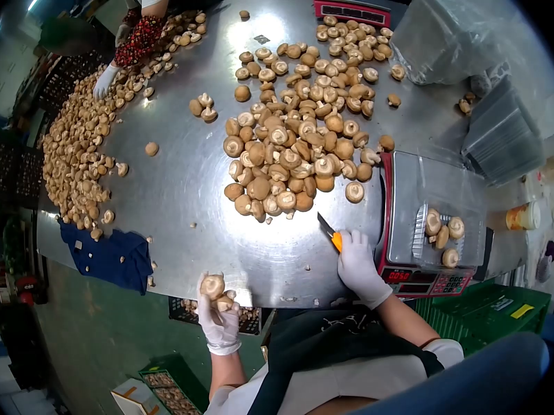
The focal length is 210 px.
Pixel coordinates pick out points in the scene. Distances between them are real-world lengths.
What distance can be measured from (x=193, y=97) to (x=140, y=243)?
46.5 cm

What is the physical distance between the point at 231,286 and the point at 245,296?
0.041 m

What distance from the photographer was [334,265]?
0.457m

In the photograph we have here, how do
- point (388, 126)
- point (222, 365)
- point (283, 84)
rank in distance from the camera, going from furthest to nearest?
point (283, 84), point (388, 126), point (222, 365)

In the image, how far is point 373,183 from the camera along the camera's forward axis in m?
0.469

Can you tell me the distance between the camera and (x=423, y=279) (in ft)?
1.207

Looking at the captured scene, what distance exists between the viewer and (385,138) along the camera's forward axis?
450mm

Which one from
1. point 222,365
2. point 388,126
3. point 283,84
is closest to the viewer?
point 222,365

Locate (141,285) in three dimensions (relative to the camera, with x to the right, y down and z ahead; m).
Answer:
(-0.393, 0.230, 0.501)

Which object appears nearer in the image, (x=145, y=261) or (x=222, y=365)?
(x=222, y=365)

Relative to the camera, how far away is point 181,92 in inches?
22.28

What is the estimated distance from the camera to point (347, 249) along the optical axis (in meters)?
0.379

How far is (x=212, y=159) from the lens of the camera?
527 millimetres

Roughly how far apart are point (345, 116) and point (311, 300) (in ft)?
1.530

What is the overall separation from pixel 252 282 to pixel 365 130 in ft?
1.539

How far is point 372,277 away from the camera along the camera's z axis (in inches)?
13.43

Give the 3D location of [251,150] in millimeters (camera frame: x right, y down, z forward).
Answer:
(-55, -126, 459)

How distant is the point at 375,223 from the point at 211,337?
1.367 feet

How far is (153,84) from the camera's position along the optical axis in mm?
594

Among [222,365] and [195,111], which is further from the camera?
[195,111]

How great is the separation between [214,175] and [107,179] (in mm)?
435

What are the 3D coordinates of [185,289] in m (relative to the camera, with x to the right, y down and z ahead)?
(-0.237, 0.215, 0.491)
